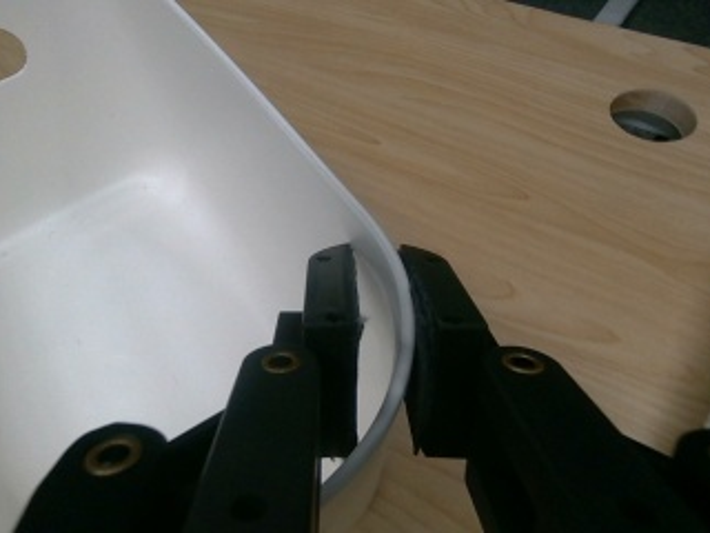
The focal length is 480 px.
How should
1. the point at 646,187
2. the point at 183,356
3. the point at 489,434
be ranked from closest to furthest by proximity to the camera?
1. the point at 489,434
2. the point at 183,356
3. the point at 646,187

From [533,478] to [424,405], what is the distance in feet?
0.082

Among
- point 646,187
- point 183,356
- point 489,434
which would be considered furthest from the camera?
point 646,187

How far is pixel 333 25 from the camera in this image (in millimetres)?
391

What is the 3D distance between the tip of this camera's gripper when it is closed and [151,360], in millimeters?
163

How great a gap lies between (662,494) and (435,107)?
0.309 metres

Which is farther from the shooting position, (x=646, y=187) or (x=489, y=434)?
(x=646, y=187)

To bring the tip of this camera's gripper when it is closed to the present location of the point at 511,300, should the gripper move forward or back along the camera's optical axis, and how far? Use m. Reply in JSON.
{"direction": "forward", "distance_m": 0.136}

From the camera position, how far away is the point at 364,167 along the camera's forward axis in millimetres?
304

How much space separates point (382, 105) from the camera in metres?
0.334

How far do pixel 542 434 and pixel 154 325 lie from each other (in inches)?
8.81

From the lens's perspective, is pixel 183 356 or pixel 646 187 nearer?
pixel 183 356

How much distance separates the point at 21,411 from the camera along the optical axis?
22.3 centimetres

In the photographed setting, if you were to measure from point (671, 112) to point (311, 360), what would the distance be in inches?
13.65

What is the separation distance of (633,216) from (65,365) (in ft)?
1.027

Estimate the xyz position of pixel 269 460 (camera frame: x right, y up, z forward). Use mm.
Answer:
(-10, -22, 54)

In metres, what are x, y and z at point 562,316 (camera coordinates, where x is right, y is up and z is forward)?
(0.102, -0.025, 0.243)

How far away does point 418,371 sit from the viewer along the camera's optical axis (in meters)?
0.084

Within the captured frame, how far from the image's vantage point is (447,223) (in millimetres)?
277

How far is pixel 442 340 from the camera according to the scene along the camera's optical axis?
0.077 meters

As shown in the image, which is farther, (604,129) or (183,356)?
(604,129)

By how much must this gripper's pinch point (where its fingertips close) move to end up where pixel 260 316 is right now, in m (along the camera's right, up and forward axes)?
(-0.049, -0.016, 0.126)

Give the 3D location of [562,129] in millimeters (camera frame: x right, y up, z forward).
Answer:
(131, 87, 313)

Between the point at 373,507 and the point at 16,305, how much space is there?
21.8 centimetres

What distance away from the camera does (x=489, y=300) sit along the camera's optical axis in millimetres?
249

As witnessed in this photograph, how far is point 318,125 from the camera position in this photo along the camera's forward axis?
326mm

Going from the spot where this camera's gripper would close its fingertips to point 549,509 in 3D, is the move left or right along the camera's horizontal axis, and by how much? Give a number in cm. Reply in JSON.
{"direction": "right", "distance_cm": 1.9}
